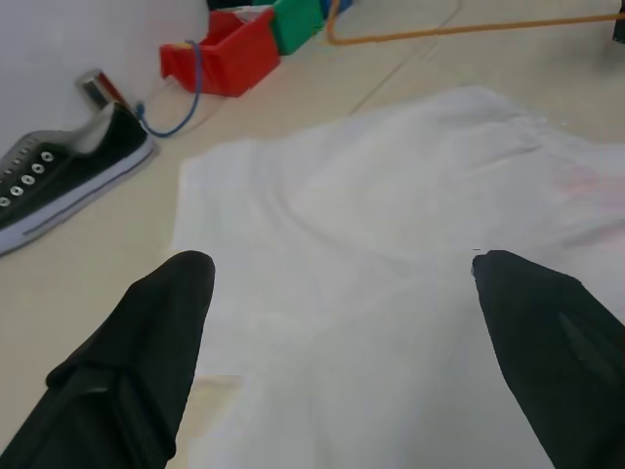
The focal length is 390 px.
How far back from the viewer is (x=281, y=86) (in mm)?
543

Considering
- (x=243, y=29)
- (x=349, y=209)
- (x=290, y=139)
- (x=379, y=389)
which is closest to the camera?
(x=379, y=389)

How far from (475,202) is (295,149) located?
18.5cm

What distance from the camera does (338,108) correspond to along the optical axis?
451 millimetres

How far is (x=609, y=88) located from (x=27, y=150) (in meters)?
0.601

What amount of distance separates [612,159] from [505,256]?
25.4cm

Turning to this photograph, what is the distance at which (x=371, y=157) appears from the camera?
0.346m

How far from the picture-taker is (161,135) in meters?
0.538

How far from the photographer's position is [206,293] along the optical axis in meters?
0.095

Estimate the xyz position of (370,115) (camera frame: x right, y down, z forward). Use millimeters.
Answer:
(58, -121, 382)

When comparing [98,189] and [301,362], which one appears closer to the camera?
[301,362]

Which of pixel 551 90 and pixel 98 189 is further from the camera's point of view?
pixel 98 189

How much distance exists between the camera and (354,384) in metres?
0.216

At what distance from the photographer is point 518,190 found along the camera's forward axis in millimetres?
275

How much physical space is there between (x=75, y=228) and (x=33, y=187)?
7.3cm

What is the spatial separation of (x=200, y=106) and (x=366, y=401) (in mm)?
508

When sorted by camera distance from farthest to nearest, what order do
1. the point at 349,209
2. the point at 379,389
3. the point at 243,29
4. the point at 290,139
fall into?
the point at 243,29
the point at 290,139
the point at 349,209
the point at 379,389

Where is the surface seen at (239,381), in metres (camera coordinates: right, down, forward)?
(-0.045, 0.089, 0.237)

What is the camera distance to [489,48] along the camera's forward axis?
440 millimetres

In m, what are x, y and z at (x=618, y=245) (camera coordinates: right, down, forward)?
(0.185, 0.005, 0.227)

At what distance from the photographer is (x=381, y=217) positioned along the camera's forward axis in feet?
0.973

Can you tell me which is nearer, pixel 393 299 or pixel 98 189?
pixel 393 299

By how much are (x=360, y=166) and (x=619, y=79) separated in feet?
0.798
